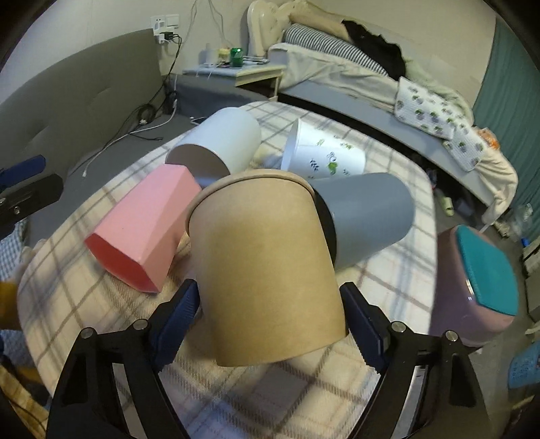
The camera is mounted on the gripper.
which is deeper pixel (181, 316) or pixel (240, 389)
pixel (240, 389)
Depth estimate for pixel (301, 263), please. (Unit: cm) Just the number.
8.7
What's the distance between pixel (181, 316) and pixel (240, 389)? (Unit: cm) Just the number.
7.4
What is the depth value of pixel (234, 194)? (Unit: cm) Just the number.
9.8
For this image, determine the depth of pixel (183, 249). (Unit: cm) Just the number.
16.7
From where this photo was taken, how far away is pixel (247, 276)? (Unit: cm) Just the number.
8.4
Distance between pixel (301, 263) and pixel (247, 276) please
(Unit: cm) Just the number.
2.3
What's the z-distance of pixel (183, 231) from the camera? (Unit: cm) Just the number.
15.2
